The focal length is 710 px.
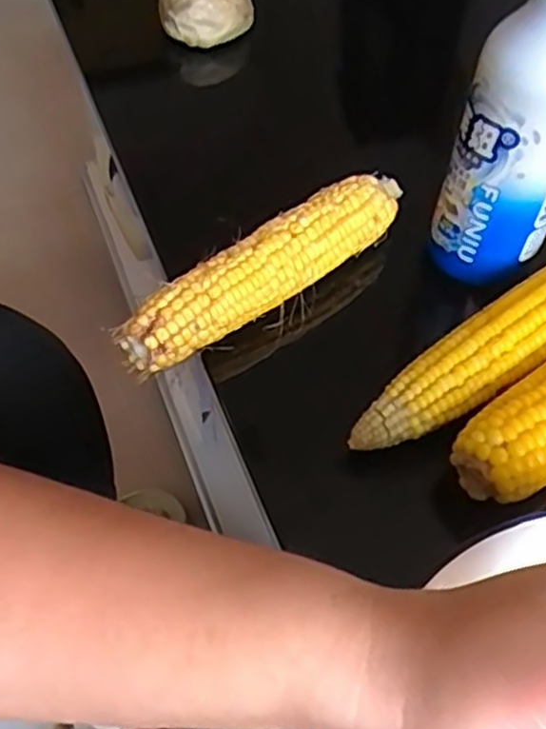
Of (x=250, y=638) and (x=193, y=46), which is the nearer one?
(x=250, y=638)

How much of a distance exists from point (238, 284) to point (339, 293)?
0.298 ft

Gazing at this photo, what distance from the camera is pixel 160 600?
0.210m

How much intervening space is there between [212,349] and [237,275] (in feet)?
0.145

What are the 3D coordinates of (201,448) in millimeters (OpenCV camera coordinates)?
(-79, 93, 776)

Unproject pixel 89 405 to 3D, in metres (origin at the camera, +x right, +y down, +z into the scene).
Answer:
(-0.128, 0.029, 0.492)

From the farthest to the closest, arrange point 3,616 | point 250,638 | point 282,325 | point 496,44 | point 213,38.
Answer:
point 213,38, point 282,325, point 496,44, point 3,616, point 250,638

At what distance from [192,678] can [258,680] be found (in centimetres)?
2.2

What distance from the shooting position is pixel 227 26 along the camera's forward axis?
0.590 meters

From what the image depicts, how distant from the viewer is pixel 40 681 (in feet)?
0.744

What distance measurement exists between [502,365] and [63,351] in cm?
27.4

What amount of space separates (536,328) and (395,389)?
8.3cm

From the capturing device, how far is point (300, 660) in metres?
0.192

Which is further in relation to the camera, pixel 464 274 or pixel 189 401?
pixel 189 401

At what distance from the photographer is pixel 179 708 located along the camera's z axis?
0.709 ft

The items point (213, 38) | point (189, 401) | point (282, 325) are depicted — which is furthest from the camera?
point (189, 401)

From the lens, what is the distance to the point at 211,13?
57.8 cm

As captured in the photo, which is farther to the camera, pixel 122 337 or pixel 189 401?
pixel 189 401

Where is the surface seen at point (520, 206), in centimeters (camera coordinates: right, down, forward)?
(13.4, -8.5, 39.2)

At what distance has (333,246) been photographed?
0.417 meters

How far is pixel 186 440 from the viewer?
0.779 m

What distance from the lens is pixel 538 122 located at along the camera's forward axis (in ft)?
1.165

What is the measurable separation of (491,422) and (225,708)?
18.6cm
